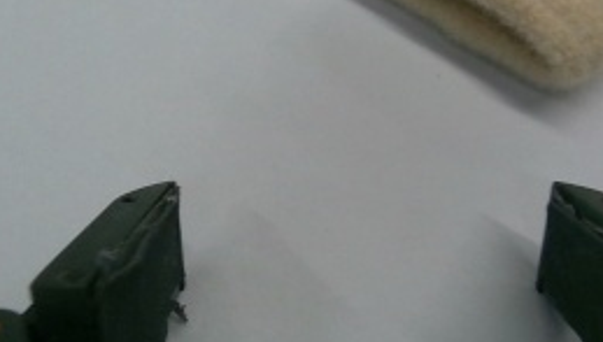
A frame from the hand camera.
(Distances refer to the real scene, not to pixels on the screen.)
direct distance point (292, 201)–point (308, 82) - 3.5 centimeters
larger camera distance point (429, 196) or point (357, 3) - point (357, 3)
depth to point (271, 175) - 12.0 centimeters
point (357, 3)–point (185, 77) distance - 5.4 centimeters
